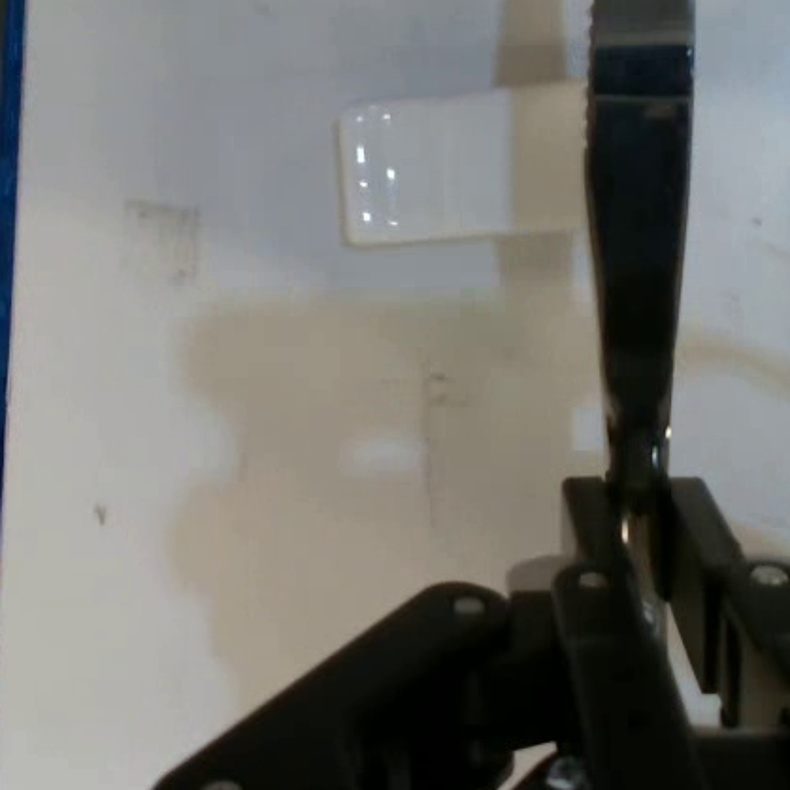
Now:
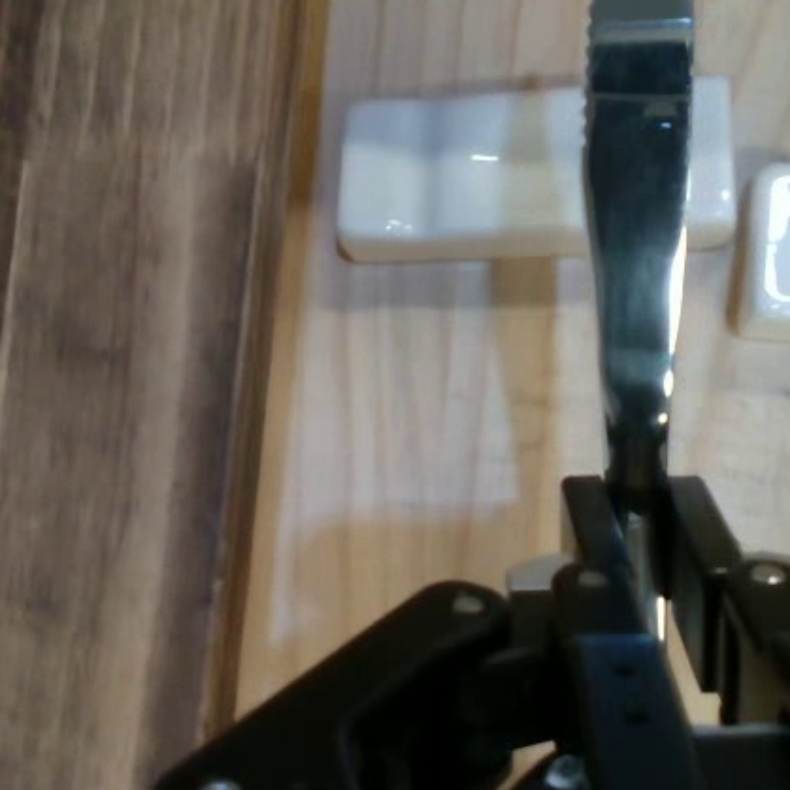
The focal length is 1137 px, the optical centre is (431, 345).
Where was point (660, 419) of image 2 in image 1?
moved
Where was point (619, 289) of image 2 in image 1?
moved
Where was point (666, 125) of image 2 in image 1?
moved
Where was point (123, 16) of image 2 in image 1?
out of view
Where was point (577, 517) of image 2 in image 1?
on the gripper
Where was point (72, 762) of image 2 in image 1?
out of view
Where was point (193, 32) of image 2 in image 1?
out of view
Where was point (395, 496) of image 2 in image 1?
out of view
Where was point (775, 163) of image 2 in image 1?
out of view
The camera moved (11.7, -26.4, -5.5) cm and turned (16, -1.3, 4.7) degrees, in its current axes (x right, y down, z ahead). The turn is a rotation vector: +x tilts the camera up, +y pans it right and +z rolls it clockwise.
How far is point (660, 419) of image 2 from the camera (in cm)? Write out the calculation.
Same point in image 1: it moved, so can't triangulate
Depth ≈ 17.8 cm
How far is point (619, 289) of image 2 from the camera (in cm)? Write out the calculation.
Same point in image 1: it moved, so can't triangulate
Depth ≈ 17.3 cm
